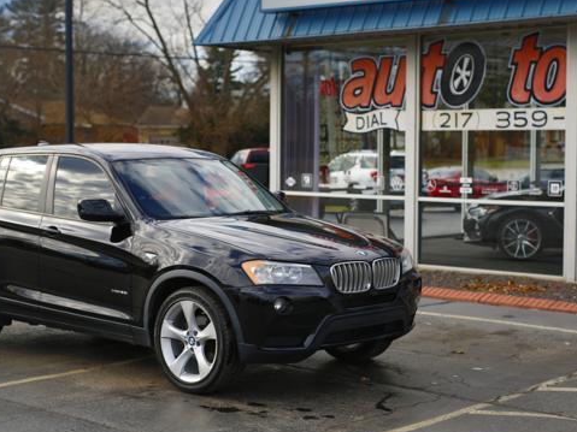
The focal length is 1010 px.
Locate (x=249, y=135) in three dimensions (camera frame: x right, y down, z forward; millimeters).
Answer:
(-1721, -3607, 45122)

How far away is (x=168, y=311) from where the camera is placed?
6.95 meters

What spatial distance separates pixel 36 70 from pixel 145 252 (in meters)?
54.9

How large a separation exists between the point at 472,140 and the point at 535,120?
914 mm

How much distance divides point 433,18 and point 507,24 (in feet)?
3.01

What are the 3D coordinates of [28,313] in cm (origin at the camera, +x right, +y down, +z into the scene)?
(-205, 77, 802)

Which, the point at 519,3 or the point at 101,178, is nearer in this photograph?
the point at 101,178

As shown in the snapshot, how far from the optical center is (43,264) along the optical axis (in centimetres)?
785

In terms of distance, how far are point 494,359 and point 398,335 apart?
4.90 ft

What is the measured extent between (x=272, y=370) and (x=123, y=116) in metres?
50.6

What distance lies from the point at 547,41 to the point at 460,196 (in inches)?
92.0

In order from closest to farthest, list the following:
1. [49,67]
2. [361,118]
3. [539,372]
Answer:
[539,372] → [361,118] → [49,67]

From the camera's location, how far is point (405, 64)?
13552 millimetres

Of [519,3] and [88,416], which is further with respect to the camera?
[519,3]

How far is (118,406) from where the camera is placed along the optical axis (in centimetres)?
664

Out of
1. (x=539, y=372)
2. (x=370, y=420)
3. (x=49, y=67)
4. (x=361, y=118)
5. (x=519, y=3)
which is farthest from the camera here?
(x=49, y=67)

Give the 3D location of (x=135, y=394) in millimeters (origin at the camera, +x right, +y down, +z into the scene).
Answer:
(-1047, 1221, 6957)

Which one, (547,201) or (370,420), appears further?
(547,201)

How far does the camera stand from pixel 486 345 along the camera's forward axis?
8.80 metres

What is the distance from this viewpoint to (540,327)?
32.0ft

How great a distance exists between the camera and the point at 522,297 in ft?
37.6

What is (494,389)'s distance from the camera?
23.5ft

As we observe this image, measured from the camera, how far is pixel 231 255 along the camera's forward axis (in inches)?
263
